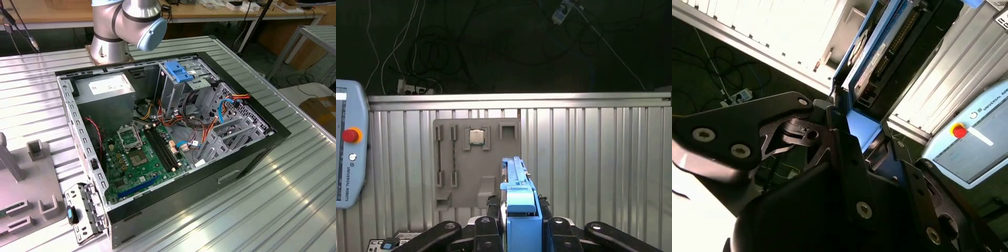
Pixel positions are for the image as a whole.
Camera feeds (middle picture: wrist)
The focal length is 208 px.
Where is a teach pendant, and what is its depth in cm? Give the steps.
Location: (346, 152)
Opposite edges: (352, 80), (352, 205)
Span in pixels = 205 − 80 = 125 px
Real span ≈ 28.3 cm
Depth = focal length × real span ÷ span in pixels = 208 × 28.3 ÷ 125 = 47.1 cm
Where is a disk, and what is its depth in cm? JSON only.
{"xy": [517, 184], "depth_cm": 15.6}
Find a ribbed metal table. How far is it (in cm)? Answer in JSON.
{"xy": [598, 158], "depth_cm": 50.9}
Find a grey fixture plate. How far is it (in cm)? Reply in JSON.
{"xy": [494, 158], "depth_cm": 49.6}
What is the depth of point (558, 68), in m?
1.299
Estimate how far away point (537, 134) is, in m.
0.505
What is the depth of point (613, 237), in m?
0.099
